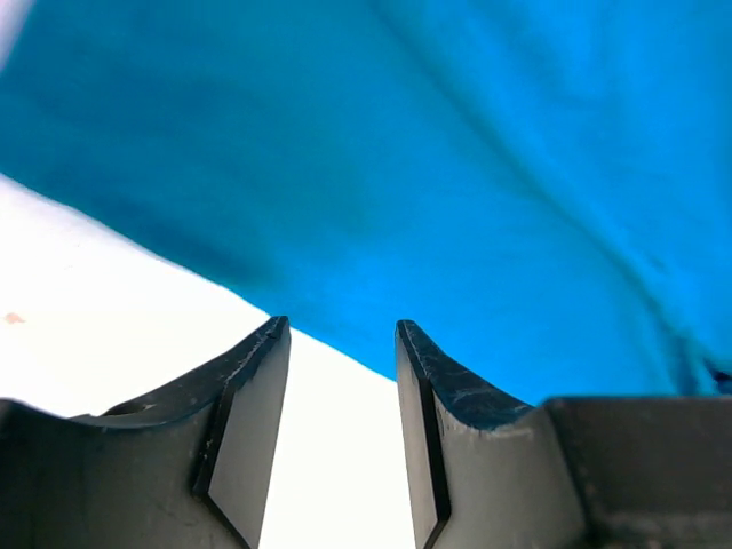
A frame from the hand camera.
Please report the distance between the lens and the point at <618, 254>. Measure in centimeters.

21.7 centimeters.

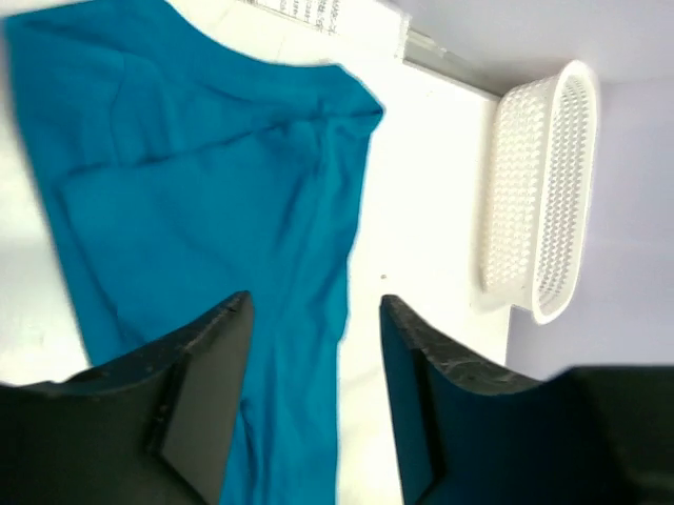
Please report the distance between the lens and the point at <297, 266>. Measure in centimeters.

33.4 centimeters.

